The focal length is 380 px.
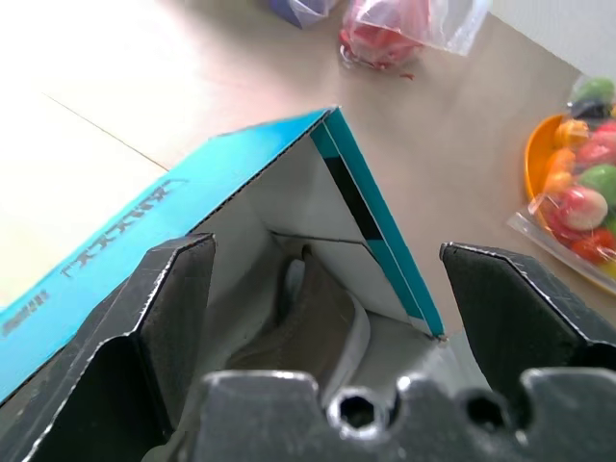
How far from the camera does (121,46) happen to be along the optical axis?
303 mm

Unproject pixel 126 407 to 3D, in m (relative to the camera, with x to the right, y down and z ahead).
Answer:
(-0.028, 0.029, 0.060)

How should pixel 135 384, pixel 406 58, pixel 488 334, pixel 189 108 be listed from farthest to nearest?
pixel 406 58 → pixel 189 108 → pixel 488 334 → pixel 135 384

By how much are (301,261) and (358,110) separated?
17.0 centimetres

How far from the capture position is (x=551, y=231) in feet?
1.041

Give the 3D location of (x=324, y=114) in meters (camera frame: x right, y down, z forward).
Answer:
(0.007, -0.039, 0.128)

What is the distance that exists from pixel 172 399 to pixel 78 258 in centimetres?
13.8

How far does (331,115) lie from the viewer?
0.422ft

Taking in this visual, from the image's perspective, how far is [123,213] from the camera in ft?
0.643

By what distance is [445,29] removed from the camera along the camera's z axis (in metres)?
0.373

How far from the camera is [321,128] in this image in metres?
0.136

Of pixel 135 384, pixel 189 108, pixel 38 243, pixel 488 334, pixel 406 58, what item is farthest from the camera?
pixel 406 58

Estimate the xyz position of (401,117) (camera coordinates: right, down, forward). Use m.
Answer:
(0.093, -0.106, 0.361)

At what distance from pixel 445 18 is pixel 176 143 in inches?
11.50

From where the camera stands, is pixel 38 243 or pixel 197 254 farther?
pixel 38 243

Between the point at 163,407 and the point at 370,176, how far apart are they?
110 millimetres

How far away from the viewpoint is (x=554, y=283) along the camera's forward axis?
0.069m

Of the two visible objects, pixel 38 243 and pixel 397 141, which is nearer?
pixel 38 243

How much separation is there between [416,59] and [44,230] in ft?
1.228

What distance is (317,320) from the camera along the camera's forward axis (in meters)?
0.236

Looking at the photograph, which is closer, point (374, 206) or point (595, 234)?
point (374, 206)

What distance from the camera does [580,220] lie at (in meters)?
0.302

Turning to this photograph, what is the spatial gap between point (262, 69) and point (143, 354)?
0.319m
